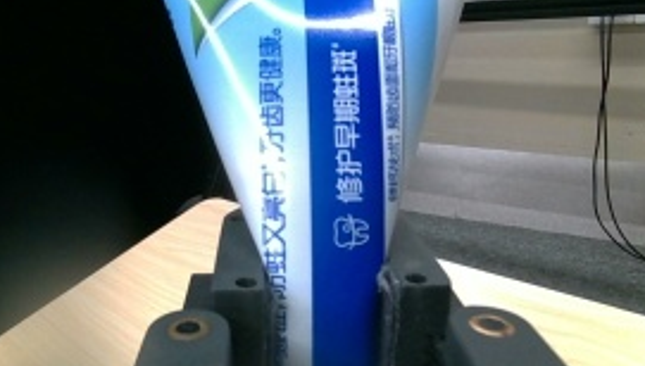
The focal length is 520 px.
> need distance pixel (27, 148) to pixel (639, 243)
Measure in centimeters. Answer in JSON.
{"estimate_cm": 164}
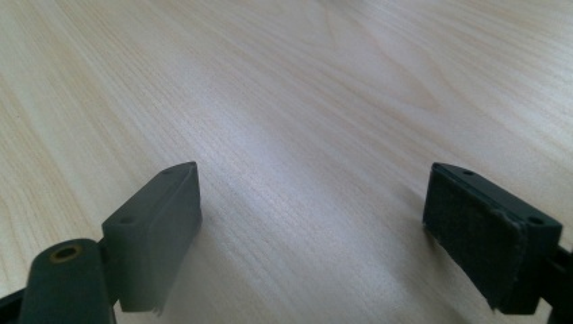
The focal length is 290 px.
> need distance pixel (206, 153) to pixel (538, 169)
Measure in centimeters. Answer in JSON.
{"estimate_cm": 13}
